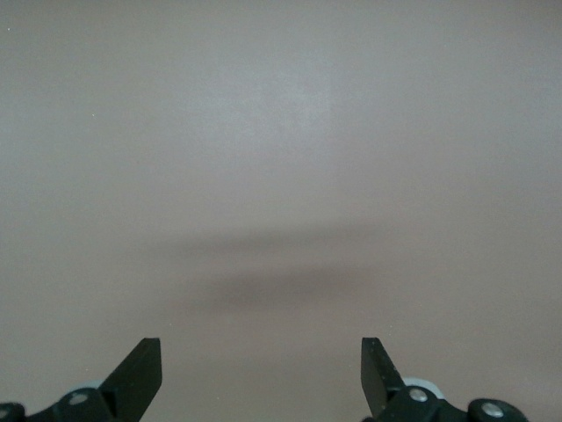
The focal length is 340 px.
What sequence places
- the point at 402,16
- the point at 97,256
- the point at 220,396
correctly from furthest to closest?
the point at 220,396
the point at 97,256
the point at 402,16

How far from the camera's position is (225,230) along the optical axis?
57.3 centimetres

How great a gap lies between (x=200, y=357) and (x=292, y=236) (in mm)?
276

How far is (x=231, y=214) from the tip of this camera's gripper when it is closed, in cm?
41.7

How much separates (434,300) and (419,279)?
0.162 ft

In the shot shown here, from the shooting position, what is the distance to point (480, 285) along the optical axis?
0.600 metres

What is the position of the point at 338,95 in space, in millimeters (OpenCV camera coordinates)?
(88, -191, 544)

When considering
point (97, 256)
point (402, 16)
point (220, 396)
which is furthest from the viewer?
point (220, 396)

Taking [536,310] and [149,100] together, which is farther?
[536,310]

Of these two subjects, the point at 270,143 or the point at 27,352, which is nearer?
the point at 270,143

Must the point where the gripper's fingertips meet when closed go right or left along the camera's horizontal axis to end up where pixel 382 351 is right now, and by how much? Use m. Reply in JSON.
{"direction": "right", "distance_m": 0.049}

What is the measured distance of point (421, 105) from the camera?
1.804 ft

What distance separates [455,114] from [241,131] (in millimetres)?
350

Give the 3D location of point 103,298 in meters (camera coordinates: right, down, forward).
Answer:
(-0.313, 0.145, 0.586)

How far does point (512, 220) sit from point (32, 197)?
811 millimetres

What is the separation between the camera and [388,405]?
101mm

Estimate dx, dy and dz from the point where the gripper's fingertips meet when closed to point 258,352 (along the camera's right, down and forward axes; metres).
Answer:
(-0.035, 0.184, 0.444)

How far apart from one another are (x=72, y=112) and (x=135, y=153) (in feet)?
0.380

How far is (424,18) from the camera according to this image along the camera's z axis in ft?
1.738

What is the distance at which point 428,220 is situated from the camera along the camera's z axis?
0.580 metres

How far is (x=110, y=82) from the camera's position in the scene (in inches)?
20.96

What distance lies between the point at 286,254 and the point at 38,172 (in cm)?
42.9

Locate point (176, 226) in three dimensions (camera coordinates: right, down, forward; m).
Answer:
(-0.179, 0.019, 0.570)

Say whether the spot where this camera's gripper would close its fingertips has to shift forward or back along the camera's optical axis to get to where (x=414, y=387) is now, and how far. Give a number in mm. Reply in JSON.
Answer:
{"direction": "back", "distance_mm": 57}

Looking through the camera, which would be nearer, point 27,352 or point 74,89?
point 74,89

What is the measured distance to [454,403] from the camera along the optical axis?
0.633 metres

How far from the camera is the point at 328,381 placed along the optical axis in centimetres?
62.1
